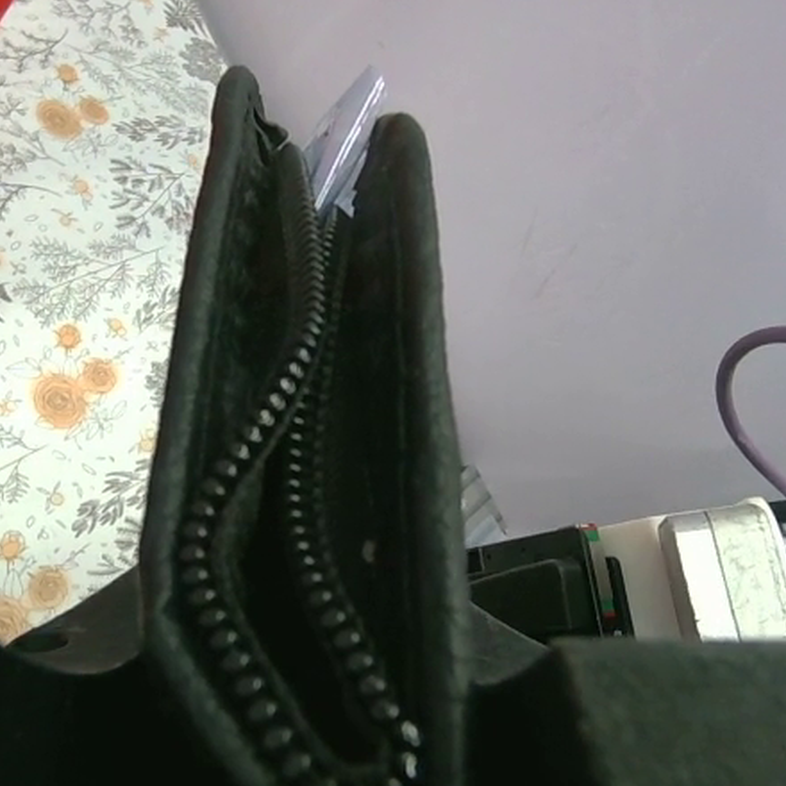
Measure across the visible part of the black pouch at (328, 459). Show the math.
Real size: about 2.9 cm
Edges: (156, 459), (458, 459)
Apparent size = 458 - 156 = 302 px
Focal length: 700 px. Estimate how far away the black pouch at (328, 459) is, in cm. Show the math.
Distance from the camera = focal length * real size / apparent size = 700 * 2.9 / 302 = 6.7 cm
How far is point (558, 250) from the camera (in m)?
0.662
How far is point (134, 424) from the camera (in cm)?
57.0
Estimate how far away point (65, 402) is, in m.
0.538
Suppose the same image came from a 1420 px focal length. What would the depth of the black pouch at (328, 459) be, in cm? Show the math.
Distance from the camera = focal length * real size / apparent size = 1420 * 2.9 / 302 = 13.6 cm
